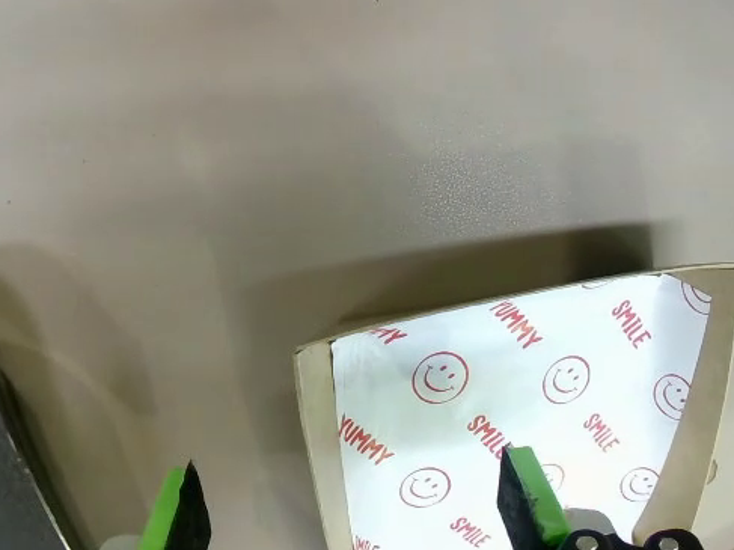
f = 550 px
[request] Tell me how far into the scene the empty lined box @ 538,422 sits, measured from the camera. Use millimeters.
[reply] 178
[request] please estimate depth for the spot at pixel 621,172
Use millimeters.
[reply] 160
[request] Tell me the distance from the viewpoint to the spot at pixel 169,501. Use millimeters.
[reply] 109
